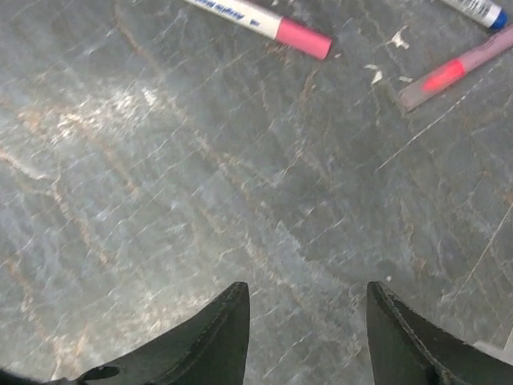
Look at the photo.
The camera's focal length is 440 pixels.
Operator: If the robot clears objects from left to right in the image, which does it pick first, the pink marker near [297, 35] or the pink pen near [423, 89]?
1. the pink marker
2. the pink pen
Robot: 1.
Operator: From the middle of the image, which direction, right or left, should a sideways sweep go so that it reaches the border having never met the pink pen near [423, 89]?
1. left
2. right
Robot: 1.
